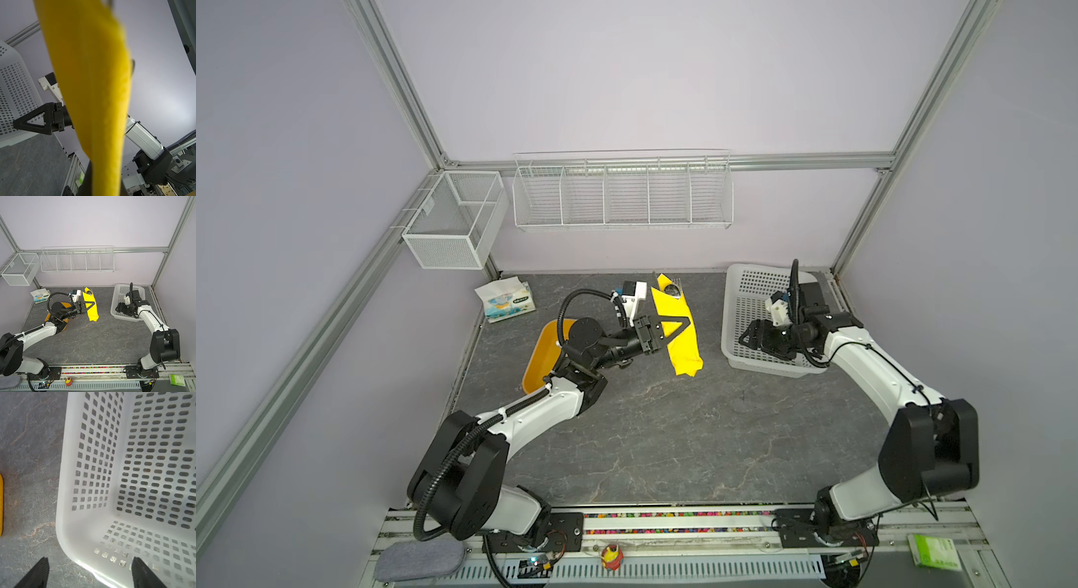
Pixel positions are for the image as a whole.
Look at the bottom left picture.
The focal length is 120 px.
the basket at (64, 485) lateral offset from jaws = 2.7 centimetres to the left
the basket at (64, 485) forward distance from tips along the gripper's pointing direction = 7.1 centimetres
